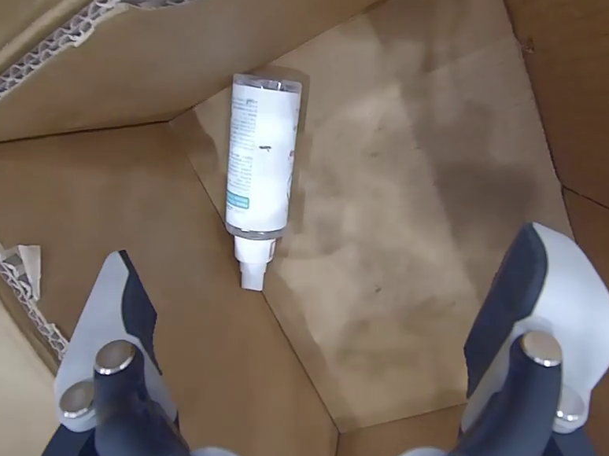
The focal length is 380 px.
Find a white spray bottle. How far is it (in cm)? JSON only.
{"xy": [258, 159], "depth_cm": 22.5}
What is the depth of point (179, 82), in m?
0.192
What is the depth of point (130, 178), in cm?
21.1
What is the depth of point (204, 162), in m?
0.268
